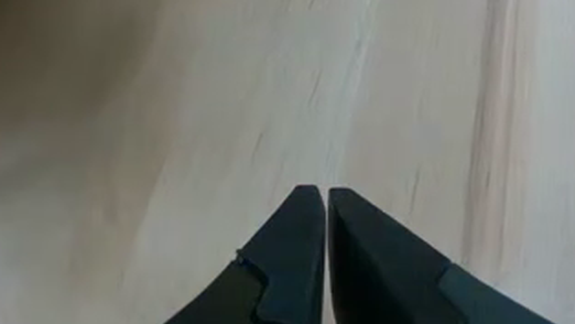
Can you measure the spot at pixel (x=458, y=90) to the spot at pixel (x=15, y=317) in centimetres? Just the number.
=> 11.8
In this image, is the spot at pixel (x=15, y=279) over 20 centimeters away from the camera?
=> No.
Can you tell if the spot at pixel (x=383, y=8) is closer to the camera than the spot at pixel (x=15, y=317)?
=> No.
How far is the spot at pixel (x=169, y=156) away from the spot at pixel (x=574, y=178) in centimetres? Just the number.
=> 9.6
From where this photo was taken, how far away is the spot at pixel (x=458, y=90) in centimetres? Just the number.
=> 14.9
